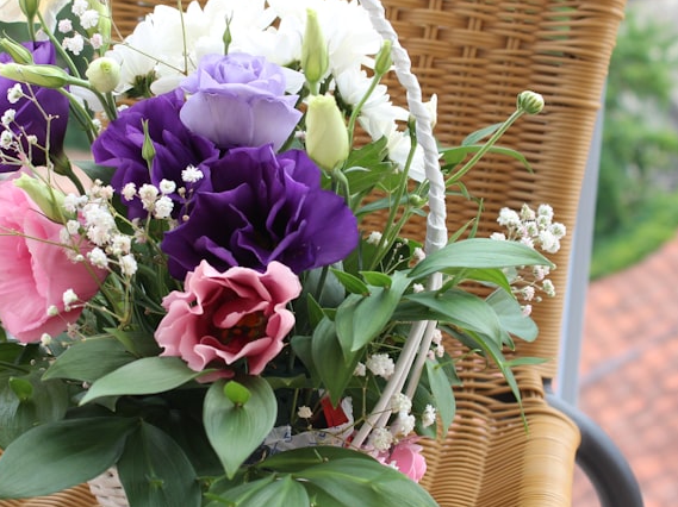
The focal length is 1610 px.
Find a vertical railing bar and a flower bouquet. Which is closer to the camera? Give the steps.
Vertical railing bar: pixel (579, 273), depth ≈ 121.4 cm
Flower bouquet: pixel (191, 257), depth ≈ 71.3 cm
Depths: 71.3 < 121.4
Answer: flower bouquet
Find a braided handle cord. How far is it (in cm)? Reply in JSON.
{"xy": [404, 76], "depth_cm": 73.3}
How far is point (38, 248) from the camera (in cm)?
72.7
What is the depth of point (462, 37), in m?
0.99
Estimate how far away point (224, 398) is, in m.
0.69
